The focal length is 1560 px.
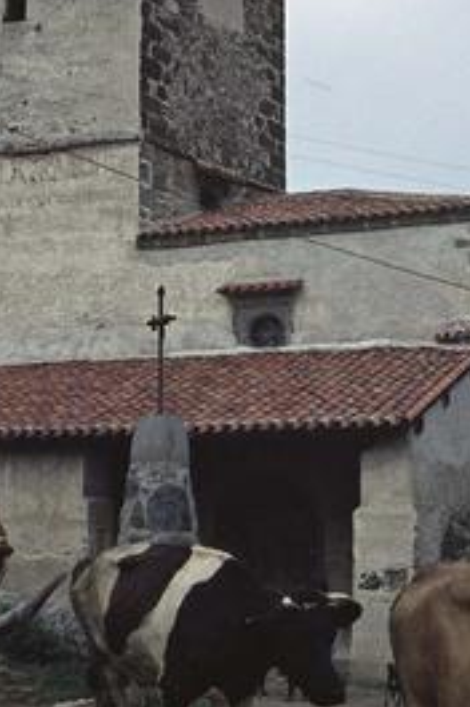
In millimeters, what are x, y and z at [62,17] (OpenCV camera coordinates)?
(-2593, -5036, 23148)

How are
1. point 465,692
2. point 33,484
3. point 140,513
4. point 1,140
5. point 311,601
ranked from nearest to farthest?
point 465,692 < point 311,601 < point 140,513 < point 33,484 < point 1,140

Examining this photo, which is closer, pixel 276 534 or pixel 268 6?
pixel 276 534

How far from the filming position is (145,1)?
22618 mm

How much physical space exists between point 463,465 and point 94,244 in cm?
679

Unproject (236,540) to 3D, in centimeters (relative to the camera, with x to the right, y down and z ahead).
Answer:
(3, 238, 2030)

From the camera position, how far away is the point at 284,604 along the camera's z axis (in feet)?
29.8

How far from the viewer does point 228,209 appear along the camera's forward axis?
2301cm

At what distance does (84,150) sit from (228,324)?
3526 millimetres

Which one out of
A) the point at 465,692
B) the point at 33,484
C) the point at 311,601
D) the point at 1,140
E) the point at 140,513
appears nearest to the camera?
the point at 465,692

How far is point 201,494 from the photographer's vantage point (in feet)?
65.9

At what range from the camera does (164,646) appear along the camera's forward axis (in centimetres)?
908

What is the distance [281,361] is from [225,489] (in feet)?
5.96

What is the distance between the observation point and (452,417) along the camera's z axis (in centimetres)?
1877

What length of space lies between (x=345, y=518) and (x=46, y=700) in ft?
25.7

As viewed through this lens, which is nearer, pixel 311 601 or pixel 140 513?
pixel 311 601

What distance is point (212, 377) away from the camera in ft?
66.6

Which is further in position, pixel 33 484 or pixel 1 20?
pixel 1 20

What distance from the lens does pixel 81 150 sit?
22882mm

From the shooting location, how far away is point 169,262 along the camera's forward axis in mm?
22267

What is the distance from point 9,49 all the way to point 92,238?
3.30 meters

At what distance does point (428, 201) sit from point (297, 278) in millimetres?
2081

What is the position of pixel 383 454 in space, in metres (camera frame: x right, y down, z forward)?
(1.68, 1.14, 17.70)
